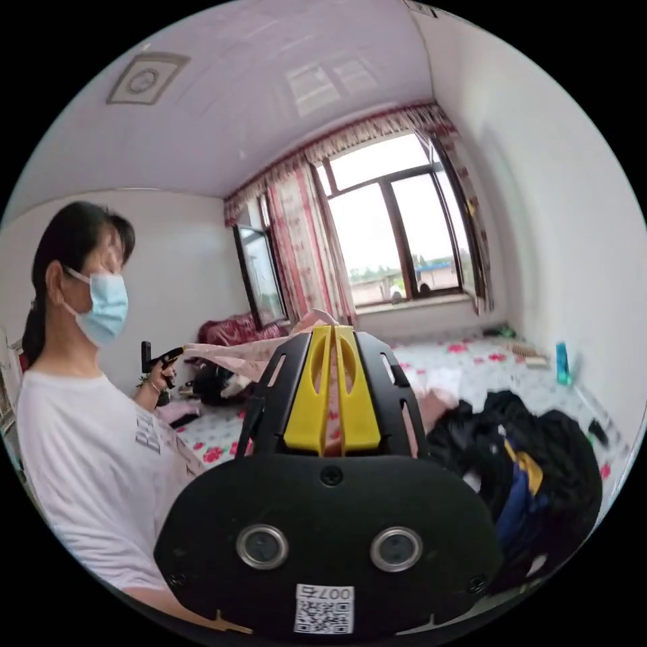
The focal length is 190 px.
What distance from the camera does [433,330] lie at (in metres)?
1.79

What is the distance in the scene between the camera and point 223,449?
882 mm

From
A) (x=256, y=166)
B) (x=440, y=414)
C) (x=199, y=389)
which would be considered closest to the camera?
(x=440, y=414)

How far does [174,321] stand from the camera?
1.80 m

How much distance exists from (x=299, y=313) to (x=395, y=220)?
5.241 feet

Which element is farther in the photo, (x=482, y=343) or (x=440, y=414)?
(x=482, y=343)

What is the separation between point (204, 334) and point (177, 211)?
1721 mm

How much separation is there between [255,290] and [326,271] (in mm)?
927

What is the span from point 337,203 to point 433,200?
1.13 metres

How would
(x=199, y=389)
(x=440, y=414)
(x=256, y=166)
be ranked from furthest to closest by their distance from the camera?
1. (x=256, y=166)
2. (x=199, y=389)
3. (x=440, y=414)

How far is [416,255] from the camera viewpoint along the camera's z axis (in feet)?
6.13

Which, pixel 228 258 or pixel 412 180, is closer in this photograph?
pixel 412 180

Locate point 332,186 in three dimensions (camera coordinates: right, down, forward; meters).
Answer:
(0.092, -1.766, 1.934)

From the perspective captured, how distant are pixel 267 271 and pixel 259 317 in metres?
0.70

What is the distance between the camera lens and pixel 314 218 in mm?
1958

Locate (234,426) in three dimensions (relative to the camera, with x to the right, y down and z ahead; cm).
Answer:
(-61.9, 65.0, 110.9)

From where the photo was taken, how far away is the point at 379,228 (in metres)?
1.93

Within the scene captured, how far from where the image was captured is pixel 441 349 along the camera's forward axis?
1460 mm

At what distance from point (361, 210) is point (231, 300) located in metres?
2.06

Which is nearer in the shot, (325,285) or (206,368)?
(206,368)

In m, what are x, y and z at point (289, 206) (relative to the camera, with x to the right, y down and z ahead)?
(-0.440, -1.528, 2.027)

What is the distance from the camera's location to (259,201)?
2.29m

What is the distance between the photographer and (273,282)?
2.55m
